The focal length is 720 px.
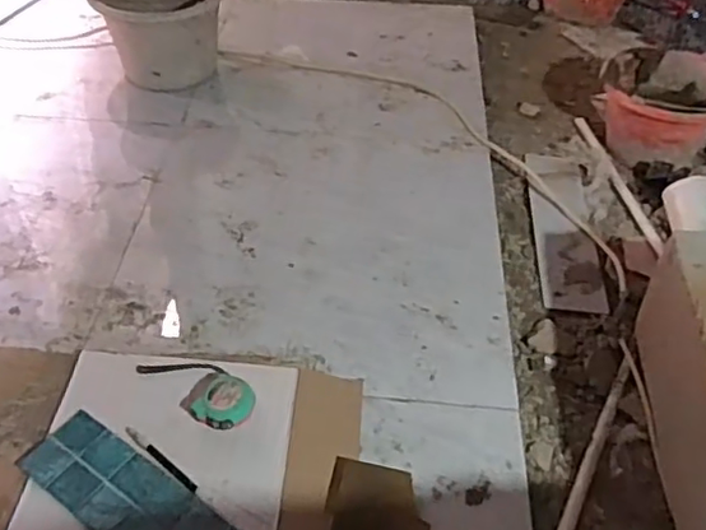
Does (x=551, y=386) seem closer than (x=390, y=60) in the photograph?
Yes

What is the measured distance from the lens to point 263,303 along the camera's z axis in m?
1.087

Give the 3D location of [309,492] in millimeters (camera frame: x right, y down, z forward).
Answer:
(-52, 268, 858)

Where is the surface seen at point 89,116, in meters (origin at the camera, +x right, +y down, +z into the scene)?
(-0.528, -0.298, 1.425)

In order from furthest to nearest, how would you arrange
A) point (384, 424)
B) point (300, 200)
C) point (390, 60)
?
point (390, 60) → point (300, 200) → point (384, 424)

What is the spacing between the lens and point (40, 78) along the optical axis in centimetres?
150.9

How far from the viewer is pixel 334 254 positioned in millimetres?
1152

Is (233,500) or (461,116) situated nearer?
(233,500)

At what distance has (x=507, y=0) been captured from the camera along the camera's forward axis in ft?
6.621

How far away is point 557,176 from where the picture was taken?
4.545 feet

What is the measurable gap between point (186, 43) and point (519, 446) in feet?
3.314

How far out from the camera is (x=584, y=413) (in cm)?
100.7

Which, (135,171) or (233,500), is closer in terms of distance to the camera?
(233,500)

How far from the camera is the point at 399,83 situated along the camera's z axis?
1.542 meters

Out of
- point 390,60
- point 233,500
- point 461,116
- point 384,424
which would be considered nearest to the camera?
point 233,500

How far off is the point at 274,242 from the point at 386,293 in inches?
8.28

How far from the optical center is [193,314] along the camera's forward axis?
1.057m

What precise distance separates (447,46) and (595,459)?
106.4 cm

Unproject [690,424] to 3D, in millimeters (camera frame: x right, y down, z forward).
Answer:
(386, 183, 852)

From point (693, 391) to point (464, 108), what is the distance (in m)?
0.812

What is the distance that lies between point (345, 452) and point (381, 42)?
1.091 meters

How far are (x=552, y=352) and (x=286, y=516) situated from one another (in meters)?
0.476

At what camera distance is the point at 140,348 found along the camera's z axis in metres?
1.010
